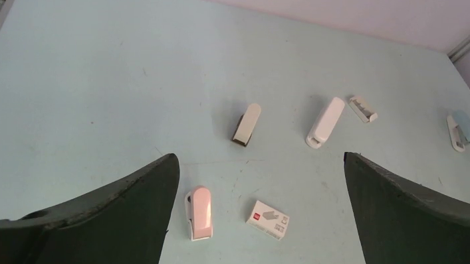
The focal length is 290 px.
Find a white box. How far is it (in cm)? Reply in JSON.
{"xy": [269, 220], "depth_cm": 39.7}
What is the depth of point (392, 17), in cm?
76.1
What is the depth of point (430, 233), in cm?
7.3
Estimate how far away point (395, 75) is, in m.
0.74
